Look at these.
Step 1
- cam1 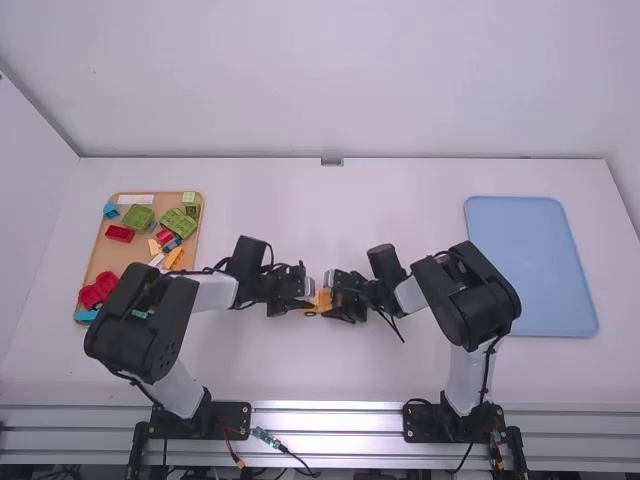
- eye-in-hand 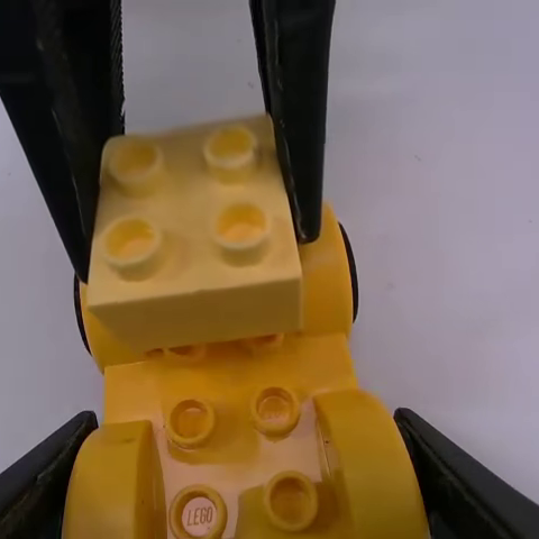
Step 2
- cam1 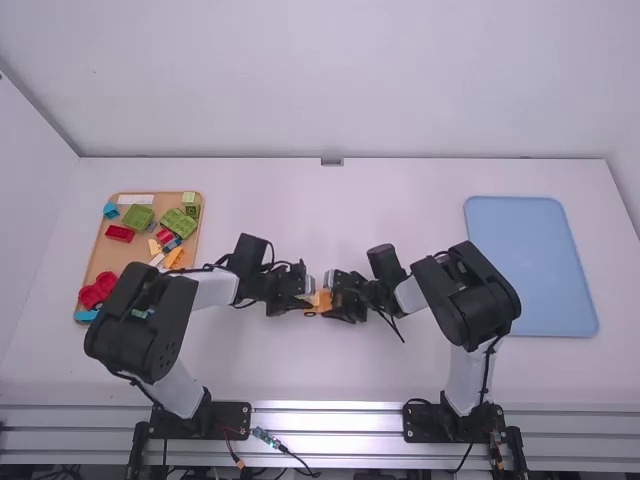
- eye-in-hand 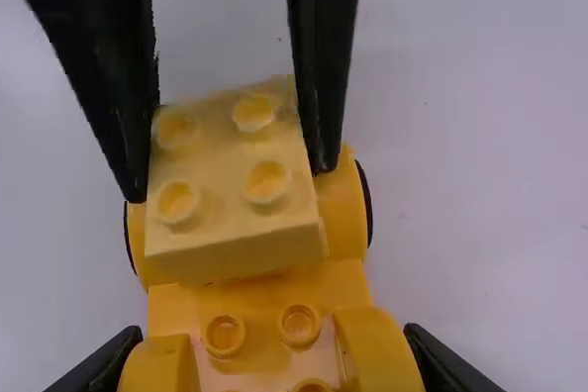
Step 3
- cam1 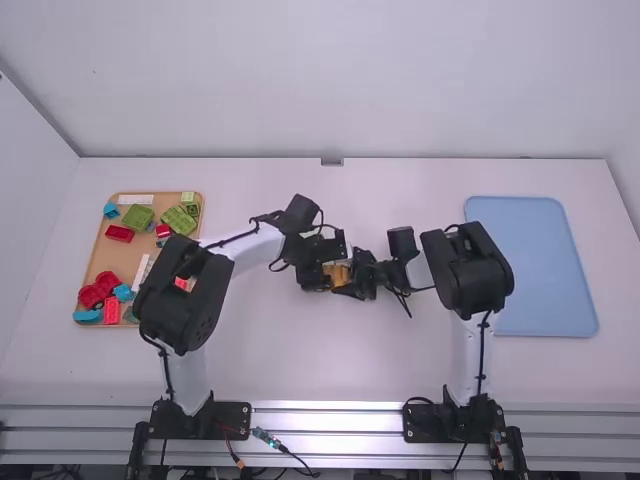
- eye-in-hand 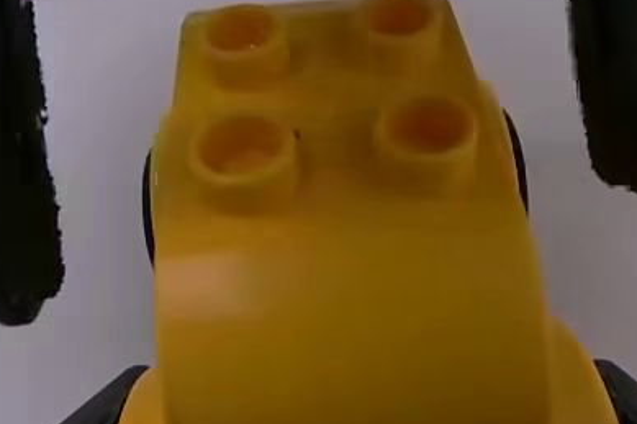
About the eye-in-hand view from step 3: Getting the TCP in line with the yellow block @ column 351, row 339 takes 0.2 centimeters to the left and 3.6 centimeters up.
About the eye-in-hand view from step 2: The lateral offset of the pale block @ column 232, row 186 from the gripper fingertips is 0.8 centimeters to the left.
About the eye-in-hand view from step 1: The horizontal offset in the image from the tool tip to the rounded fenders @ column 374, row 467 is 2.0 centimeters to the right.
